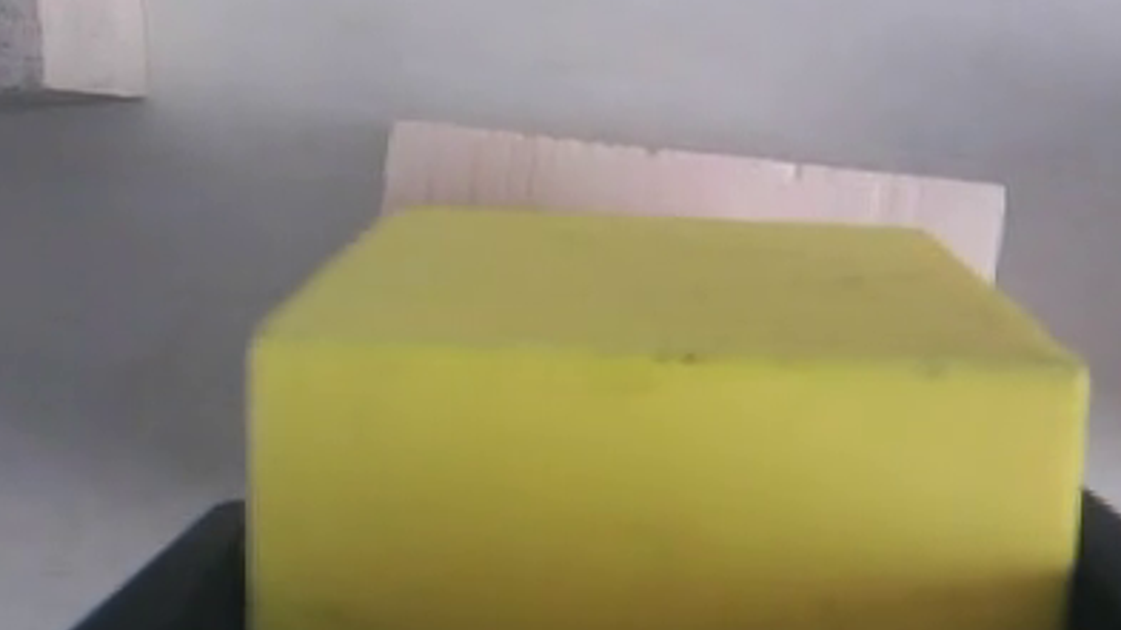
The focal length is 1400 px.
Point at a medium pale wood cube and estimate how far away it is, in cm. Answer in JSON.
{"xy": [440, 163], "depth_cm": 18.2}
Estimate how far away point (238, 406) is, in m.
0.270
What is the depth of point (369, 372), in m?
0.091
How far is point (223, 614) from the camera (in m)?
0.096
